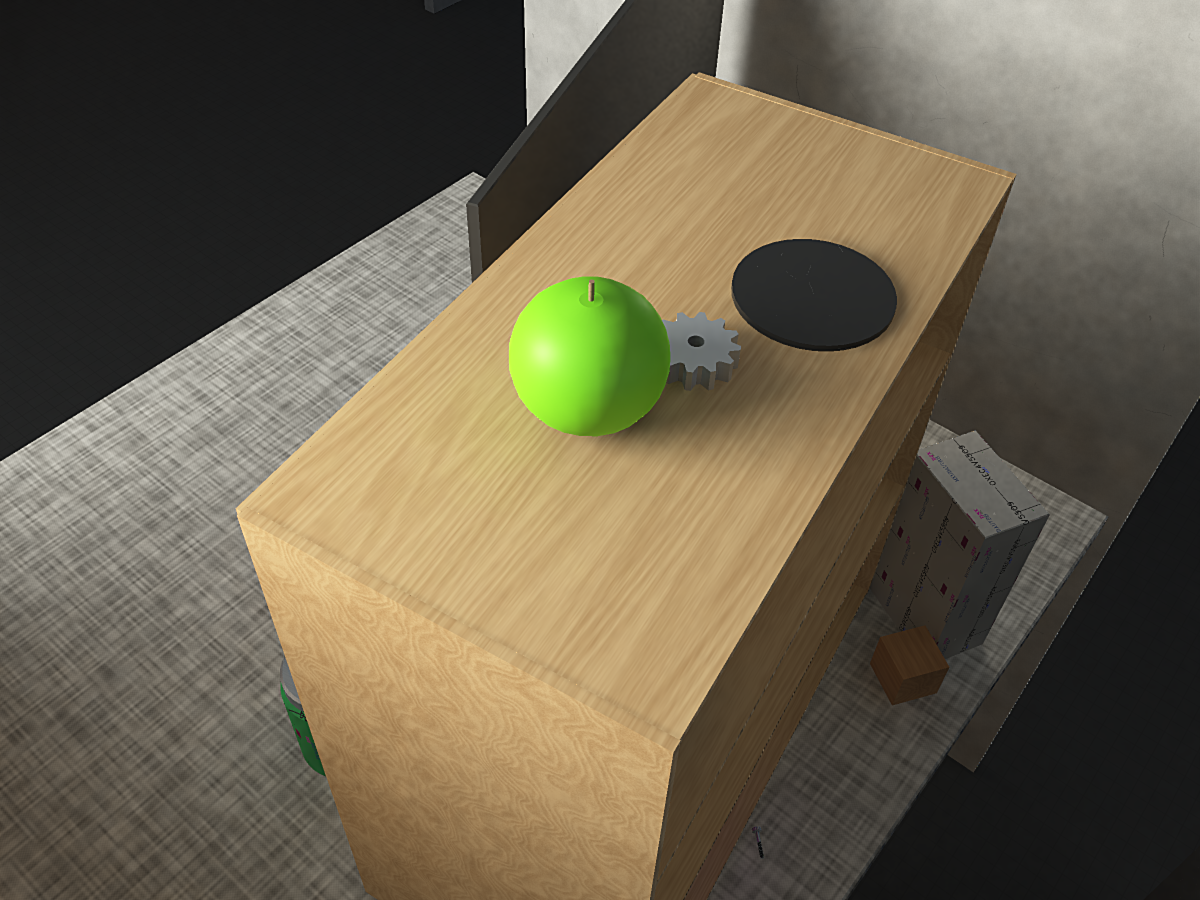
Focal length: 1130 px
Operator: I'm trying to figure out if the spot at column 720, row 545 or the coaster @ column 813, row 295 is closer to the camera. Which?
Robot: Closer: the spot at column 720, row 545
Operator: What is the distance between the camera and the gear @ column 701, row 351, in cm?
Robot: Somewhere near 55.1 cm.
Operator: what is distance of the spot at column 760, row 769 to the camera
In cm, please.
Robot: 88.2 cm.
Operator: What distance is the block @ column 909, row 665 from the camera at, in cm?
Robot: It's roughly 90.8 cm from the lens.
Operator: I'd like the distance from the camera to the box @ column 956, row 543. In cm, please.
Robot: Approximately 85.7 cm.
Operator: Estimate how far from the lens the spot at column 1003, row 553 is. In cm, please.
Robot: Looks like 85.3 cm.
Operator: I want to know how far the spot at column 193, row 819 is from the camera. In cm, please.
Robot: About 85.0 cm.
